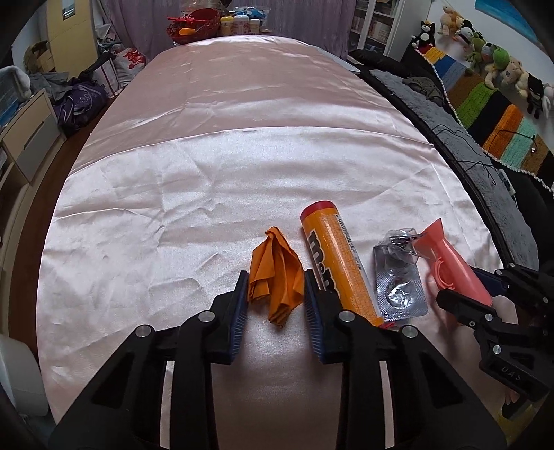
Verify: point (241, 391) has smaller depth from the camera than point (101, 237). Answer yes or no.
Yes
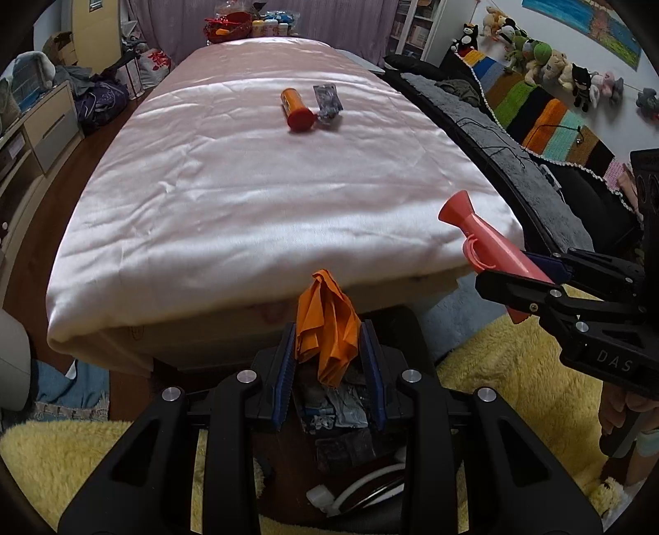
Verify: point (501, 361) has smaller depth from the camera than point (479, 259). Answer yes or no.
No
